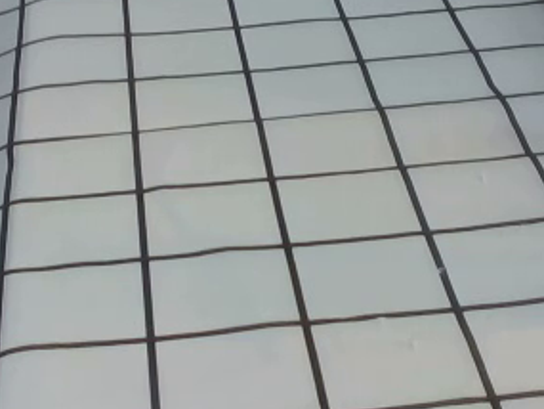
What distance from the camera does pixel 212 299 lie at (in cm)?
37.3

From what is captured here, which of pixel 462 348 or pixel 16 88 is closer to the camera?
pixel 462 348

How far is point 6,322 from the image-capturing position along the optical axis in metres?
0.36

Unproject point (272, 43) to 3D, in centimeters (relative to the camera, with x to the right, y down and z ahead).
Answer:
(0.0, -6.9, 50.3)

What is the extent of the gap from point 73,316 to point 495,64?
0.717 ft

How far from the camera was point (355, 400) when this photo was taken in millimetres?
337

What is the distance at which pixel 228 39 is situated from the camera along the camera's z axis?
1.662 ft

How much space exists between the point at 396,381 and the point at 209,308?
6.5 cm

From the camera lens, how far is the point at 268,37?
508mm

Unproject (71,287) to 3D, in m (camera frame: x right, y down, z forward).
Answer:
(-0.065, 0.027, 0.377)

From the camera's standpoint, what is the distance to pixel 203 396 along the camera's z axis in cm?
33.8

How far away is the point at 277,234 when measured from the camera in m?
0.40

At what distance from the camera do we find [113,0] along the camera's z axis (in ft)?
1.76

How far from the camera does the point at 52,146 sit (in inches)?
17.43

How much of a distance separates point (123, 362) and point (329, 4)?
23.8 centimetres

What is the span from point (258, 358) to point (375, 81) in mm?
167

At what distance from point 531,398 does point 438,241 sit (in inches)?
2.95

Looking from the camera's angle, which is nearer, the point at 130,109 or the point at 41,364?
the point at 41,364

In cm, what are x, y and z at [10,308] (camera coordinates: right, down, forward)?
(-8.4, 3.3, 37.0)

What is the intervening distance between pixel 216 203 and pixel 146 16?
14.4cm
